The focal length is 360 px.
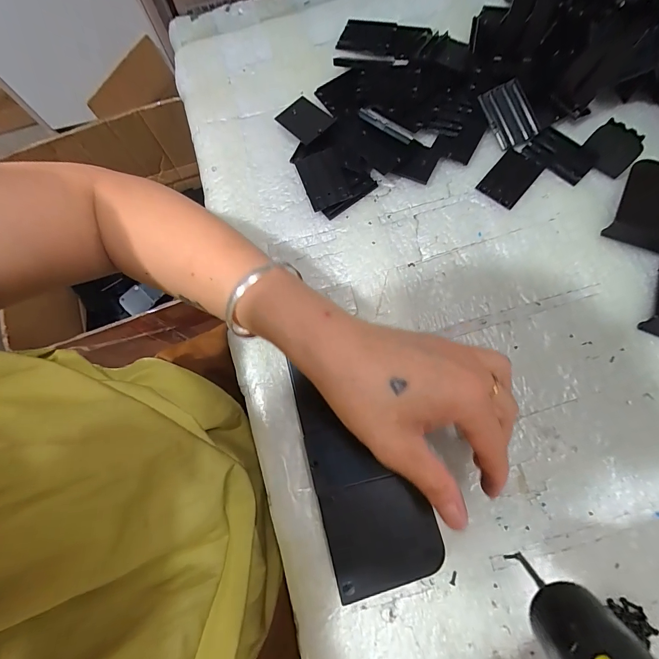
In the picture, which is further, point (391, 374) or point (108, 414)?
point (108, 414)

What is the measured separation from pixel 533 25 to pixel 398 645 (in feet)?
1.604

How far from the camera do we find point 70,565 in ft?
0.496

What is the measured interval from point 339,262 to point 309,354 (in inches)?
5.46

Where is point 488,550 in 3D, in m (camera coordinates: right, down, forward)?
(0.107, 0.149, 0.254)

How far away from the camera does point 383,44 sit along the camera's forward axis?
34.2cm

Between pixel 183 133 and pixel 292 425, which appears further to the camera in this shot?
pixel 183 133

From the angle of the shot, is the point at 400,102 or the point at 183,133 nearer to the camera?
the point at 400,102

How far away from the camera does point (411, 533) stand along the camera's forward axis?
0.796 ft

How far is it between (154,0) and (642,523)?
163.3 cm

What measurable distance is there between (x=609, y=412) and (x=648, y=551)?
88 millimetres

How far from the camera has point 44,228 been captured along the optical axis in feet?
0.654

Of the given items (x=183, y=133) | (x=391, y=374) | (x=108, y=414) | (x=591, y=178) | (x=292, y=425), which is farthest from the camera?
(x=183, y=133)

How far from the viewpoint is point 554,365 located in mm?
279

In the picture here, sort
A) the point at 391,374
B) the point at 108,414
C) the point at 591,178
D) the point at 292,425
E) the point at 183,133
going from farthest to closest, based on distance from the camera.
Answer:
the point at 183,133, the point at 591,178, the point at 292,425, the point at 108,414, the point at 391,374

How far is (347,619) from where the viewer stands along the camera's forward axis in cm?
24.7

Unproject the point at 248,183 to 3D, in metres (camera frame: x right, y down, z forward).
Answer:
(-0.077, -0.137, 0.329)

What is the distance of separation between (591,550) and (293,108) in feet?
1.380

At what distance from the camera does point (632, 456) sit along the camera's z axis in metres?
0.263

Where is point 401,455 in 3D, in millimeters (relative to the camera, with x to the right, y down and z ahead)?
(37, 64, 189)

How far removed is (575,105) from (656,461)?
0.960 ft

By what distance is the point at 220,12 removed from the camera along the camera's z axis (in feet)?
1.255

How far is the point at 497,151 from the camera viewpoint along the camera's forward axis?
323 millimetres
